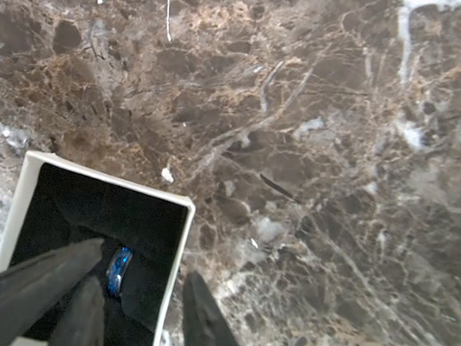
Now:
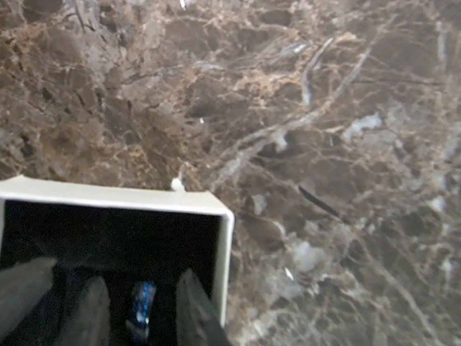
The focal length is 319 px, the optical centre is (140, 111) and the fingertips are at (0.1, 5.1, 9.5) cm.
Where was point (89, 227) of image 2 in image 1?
[94, 198]
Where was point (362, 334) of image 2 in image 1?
[315, 293]
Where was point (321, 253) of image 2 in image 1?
[279, 227]
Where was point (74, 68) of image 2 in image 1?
[89, 86]
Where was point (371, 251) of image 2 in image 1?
[319, 225]
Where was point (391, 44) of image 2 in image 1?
[328, 65]
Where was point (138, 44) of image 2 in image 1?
[136, 68]
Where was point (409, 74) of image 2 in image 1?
[344, 87]
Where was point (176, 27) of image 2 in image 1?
[165, 56]
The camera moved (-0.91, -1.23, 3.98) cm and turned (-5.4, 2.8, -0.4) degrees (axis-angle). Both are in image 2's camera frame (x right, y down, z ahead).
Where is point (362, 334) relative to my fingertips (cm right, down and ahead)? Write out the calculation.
Same point in image 1: (315, 293)
Lens distortion: small
Corrected for the turn = (315, 293) rotated by (5.4, -2.8, 0.4) degrees = (287, 252)
Disparity in y = 252 - 334 = -82 px
Pixels from centre = 252 - 111 = 141 px
Depth = (focal length * move down - pixels from centre * move ahead) / disparity = (319 * (-1.23) - 141 * 3.98) / (-82) = (-392.37 - 561.18) / (-82) = -953.55 / (-82) = 11.6 cm
Right of the camera ~ 8.1 cm
Down from the camera ~ 7.6 cm
From the fingertips = (right, down, depth) - fingertips = (8.1, 7.6, 11.6) - (0.1, 5.1, 9.5) = (8.0, 2.5, 2.1) cm
Would closing now pinch that exact spot? no
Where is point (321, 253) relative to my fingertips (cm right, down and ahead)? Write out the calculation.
Same point in image 1: (279, 227)
Lens distortion: small
Corrected for the turn = (279, 227) rotated by (5.4, -2.8, 0.4) degrees = (256, 193)
Disparity in x = 256 - 321 = -65 px
Pixels from centre = 256 - 140 = 116 px
Depth = (focal length * move right - pixels from centre * move ahead) / disparity = (319 * (-0.91) - 116 * 3.98) / (-65) = (-290.29 - 461.68) / (-65) = -751.97 / (-65) = 11.6 cm
Right of the camera ~ 6.6 cm
Down from the camera ~ 4.8 cm
From the fingertips = (right, down, depth) - fingertips = (6.6, 4.8, 11.6) - (0.1, 5.1, 9.5) = (6.5, -0.3, 2.1) cm
Would closing now pinch that exact spot? no
